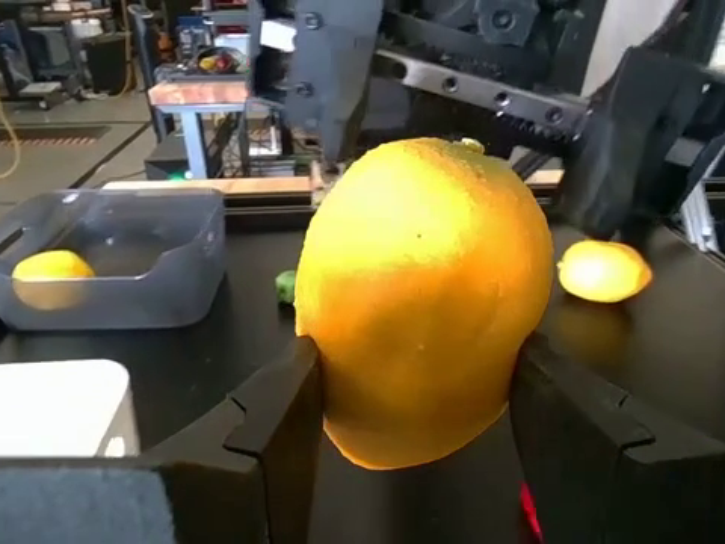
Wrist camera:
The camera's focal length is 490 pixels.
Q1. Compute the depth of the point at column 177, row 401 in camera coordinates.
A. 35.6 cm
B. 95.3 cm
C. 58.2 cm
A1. A. 35.6 cm

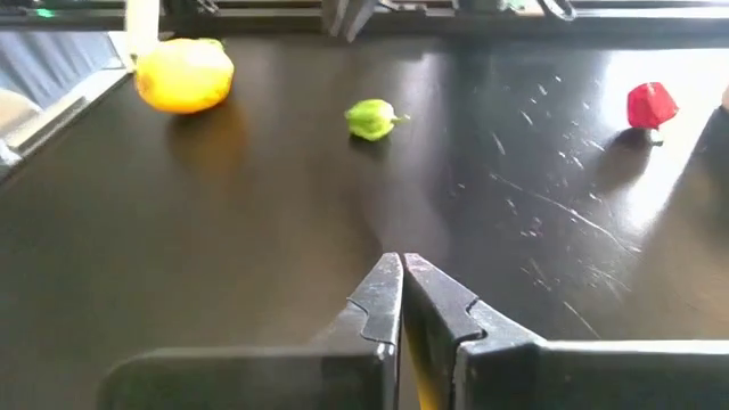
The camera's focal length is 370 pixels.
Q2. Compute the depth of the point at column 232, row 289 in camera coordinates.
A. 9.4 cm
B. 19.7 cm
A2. B. 19.7 cm

